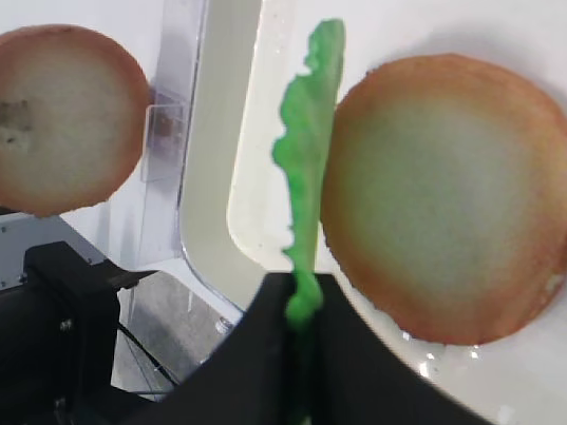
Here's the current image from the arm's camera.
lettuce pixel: <303, 174>
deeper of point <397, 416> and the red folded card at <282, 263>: red folded card not visible
